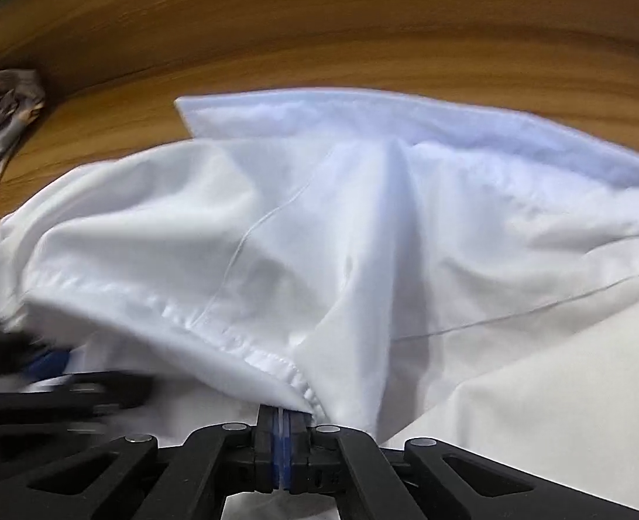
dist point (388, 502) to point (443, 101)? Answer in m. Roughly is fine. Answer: 0.22 m
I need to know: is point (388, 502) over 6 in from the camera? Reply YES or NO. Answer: NO
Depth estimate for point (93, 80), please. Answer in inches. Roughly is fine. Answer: 14 in
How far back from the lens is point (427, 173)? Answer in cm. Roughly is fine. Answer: 20 cm
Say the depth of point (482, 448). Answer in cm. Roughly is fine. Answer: 15 cm
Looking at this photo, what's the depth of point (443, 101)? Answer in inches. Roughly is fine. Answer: 9 in
